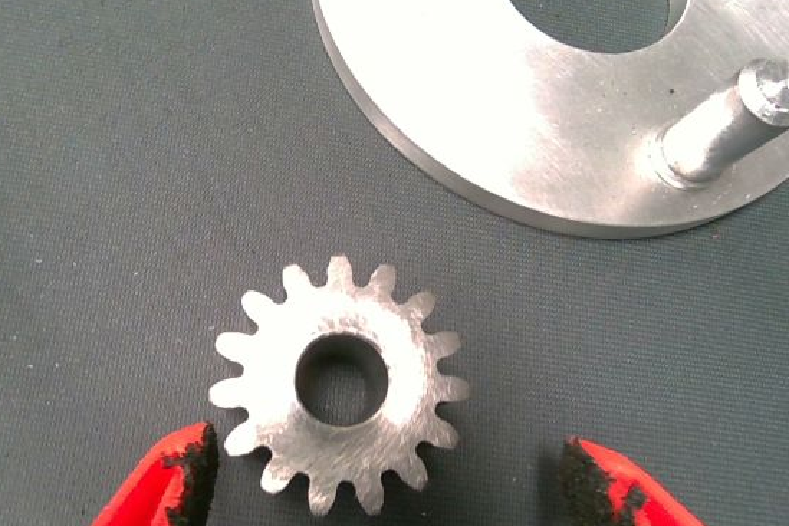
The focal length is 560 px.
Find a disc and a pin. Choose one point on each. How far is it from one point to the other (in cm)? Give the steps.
Disc: pixel (502, 107), depth ≈ 12.2 cm
Pin: pixel (719, 127), depth ≈ 10.7 cm
Gap across the image ≈ 3.9 cm
Depth gap = 12.2 - 10.7 = 1.5 cm
Distance = √(gap across the image² + depth gap²) = √(3.9² + 1.5²) = 4.2 cm
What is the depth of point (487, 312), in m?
0.12
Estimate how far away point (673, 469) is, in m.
0.11
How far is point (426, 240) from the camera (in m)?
0.12
